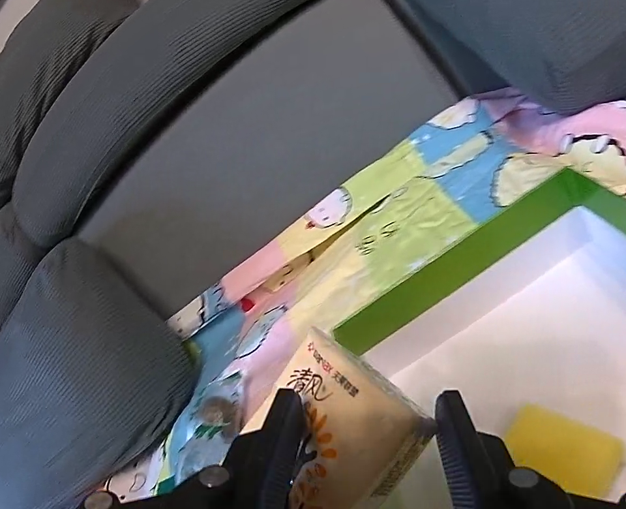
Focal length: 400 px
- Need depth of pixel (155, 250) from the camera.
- 0.660m.
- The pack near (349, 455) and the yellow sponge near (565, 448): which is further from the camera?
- The yellow sponge.
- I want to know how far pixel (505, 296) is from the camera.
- 0.269m.
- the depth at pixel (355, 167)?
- 0.594m.
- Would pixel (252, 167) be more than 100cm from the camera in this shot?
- No.
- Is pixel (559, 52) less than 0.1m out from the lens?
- No.
